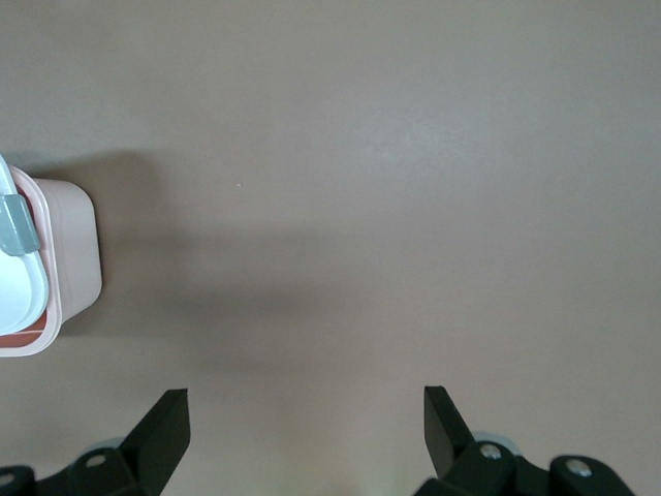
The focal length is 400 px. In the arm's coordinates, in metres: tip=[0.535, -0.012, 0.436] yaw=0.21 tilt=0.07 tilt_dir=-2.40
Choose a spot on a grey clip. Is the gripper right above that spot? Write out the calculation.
Grey clip: at (18, 225)
Where the gripper would land: (341, 245)
Error right in the image: about -0.351 m
Error up in the image: about 0.047 m
Image right, in the arm's axes = (cos(yaw), sin(yaw)) = (cos(0.21), sin(0.21)) = (0.978, 0.208)
Image up, in the arm's axes = (-sin(yaw), cos(yaw)) = (-0.208, 0.978)
Move = error right * image right + error up * image up = -0.351 * (0.978, 0.208) + 0.047 * (-0.208, 0.978) = (-0.353, -0.027) m
Target = tip + move = (0.535, -0.012) + (-0.353, -0.027) = (0.182, -0.039) m
Length of the move = sqrt((-0.353)^2 + (-0.027)^2) = 0.354 m
Lined up (within 0.02 m)? 0.354 >= 0.02, so no
